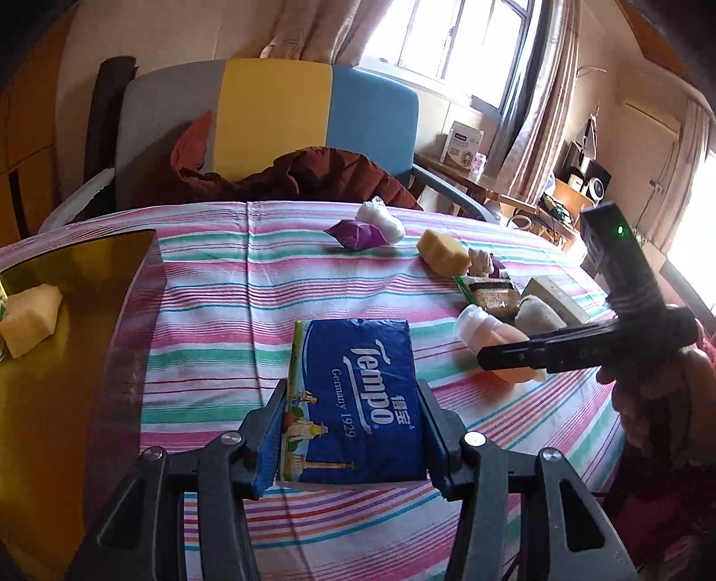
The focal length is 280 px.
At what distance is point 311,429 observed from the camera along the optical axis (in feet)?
0.295

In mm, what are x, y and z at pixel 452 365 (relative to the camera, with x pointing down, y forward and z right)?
(45, 218, 85)

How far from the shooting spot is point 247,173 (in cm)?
78.5

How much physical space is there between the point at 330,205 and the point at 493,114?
1626mm

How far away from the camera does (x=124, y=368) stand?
113mm

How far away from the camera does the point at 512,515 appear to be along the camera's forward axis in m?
0.121

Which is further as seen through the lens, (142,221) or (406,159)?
(406,159)

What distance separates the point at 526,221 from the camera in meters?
1.044

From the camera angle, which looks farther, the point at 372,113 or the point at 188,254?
the point at 372,113

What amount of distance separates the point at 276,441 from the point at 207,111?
96.3 cm

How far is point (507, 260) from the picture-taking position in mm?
451

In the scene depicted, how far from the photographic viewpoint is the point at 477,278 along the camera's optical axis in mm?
295

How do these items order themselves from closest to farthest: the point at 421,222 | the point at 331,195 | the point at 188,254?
the point at 188,254, the point at 421,222, the point at 331,195

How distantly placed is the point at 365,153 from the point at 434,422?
1.015m

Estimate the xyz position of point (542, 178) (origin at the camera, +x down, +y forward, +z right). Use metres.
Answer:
(-0.879, 1.324, 1.245)

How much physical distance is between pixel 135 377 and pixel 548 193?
93.92 inches

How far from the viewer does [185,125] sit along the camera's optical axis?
0.610 m
